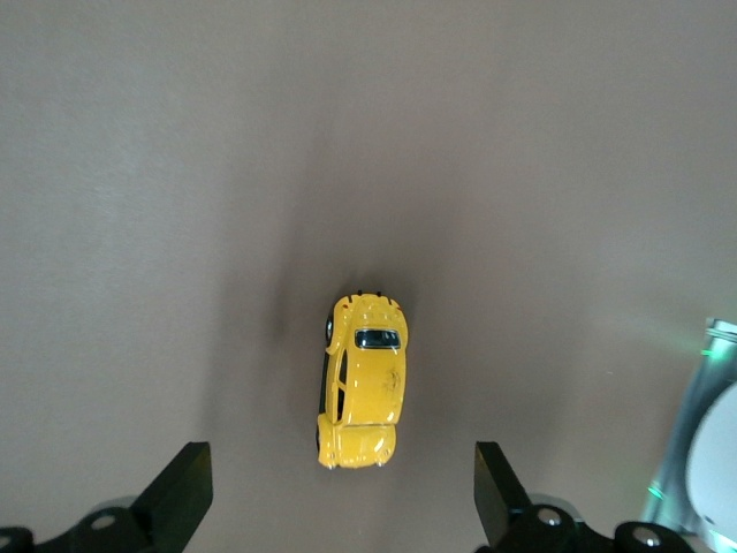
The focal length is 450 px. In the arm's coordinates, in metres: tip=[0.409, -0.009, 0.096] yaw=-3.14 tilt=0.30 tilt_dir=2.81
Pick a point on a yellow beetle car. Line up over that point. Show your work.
Yellow beetle car: pixel (362, 377)
Going straight down, the gripper lands at: (305, 356)
Gap right in the image ≈ 0.025 m
Gap up in the image ≈ -0.002 m
Image right, in the arm's axes = (cos(yaw), sin(yaw)) = (cos(-3.14), sin(-3.14)) = (-1.000, -0.002)
Image up, in the arm's axes = (-sin(yaw), cos(yaw)) = (0.002, -1.000)
Move = gap right × image right + gap up × image up = 0.025 × (-1.000, -0.002) + (-0.002) × (0.002, -1.000) = (-0.025, 0.002) m
New position = tip + move = (0.409, -0.009) + (-0.025, 0.002) = (0.384, -0.007) m
Length of the move = √((-0.025)² + 0.002²) = 0.025 m
Lined up before the move (within 0.02 m)? 0.025 ≥ 0.02, so no
